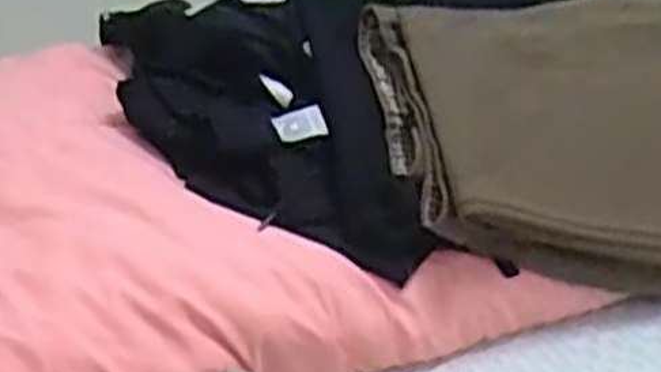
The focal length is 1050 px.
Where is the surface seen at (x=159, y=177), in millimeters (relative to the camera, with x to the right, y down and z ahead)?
(-136, -7, 835)

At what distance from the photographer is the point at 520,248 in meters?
0.781

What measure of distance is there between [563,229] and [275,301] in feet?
0.736

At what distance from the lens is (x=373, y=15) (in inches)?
34.13

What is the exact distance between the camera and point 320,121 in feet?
2.649

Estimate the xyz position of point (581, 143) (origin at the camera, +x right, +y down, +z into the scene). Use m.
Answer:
(0.196, -0.033, 0.823)

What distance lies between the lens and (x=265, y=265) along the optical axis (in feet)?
2.368

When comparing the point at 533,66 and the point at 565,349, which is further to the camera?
the point at 533,66

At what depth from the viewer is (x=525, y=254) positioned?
2.583 ft

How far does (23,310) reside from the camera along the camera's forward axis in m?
0.671

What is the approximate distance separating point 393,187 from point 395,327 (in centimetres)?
10.4

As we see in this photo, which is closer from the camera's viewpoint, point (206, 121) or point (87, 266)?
point (87, 266)

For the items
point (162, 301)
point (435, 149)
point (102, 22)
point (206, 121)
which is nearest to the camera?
point (162, 301)

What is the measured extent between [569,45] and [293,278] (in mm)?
355

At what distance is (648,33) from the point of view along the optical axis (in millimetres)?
939

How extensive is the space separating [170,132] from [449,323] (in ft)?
0.913

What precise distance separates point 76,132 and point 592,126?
1.399ft

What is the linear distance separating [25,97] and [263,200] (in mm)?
261

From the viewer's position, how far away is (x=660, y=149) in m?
0.863

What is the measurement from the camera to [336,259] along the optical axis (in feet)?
2.465

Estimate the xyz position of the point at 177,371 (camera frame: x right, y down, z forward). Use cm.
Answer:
(-9.8, 11.8, 67.4)

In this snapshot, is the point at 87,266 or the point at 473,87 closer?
the point at 87,266

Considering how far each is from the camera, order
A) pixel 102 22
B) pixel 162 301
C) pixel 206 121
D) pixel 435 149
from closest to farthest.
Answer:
1. pixel 162 301
2. pixel 435 149
3. pixel 206 121
4. pixel 102 22
